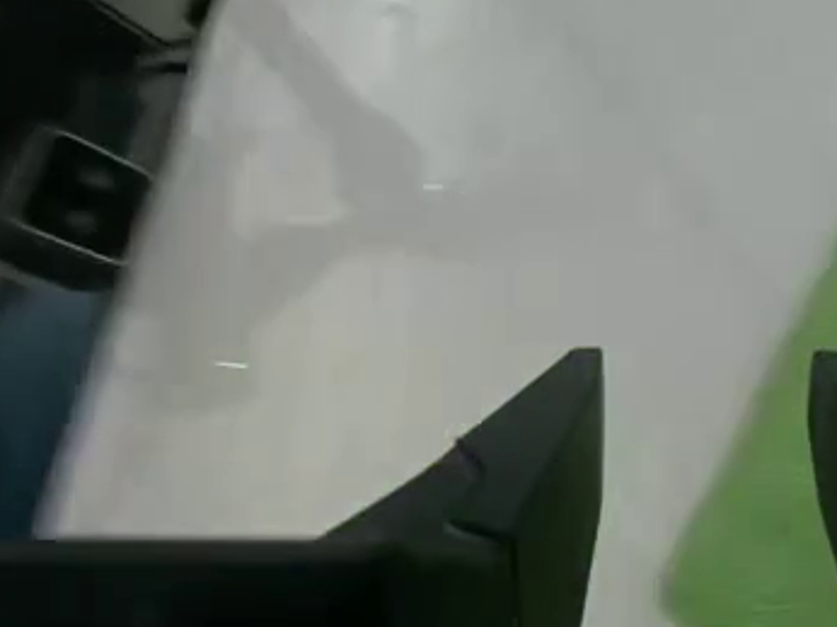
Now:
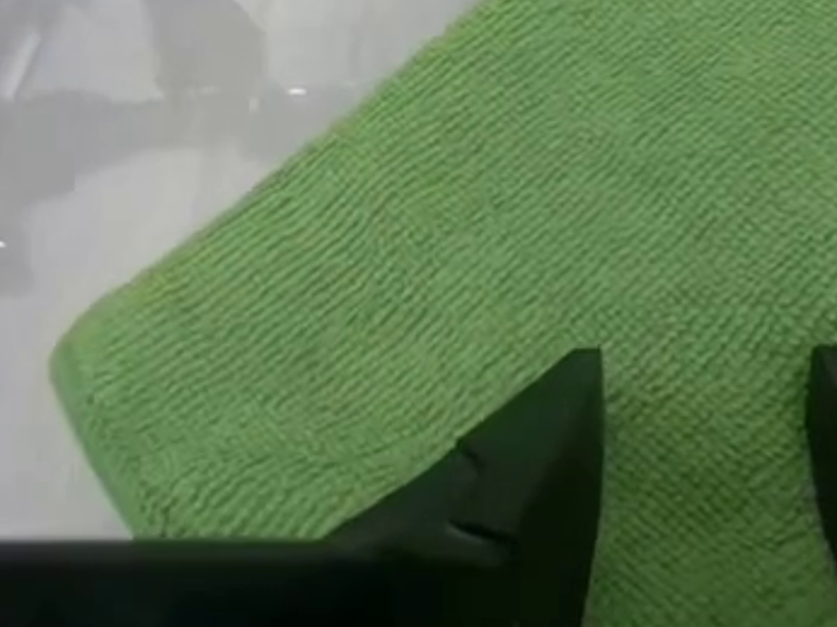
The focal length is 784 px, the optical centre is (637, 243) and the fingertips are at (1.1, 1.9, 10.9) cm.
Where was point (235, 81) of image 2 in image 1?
[401, 192]
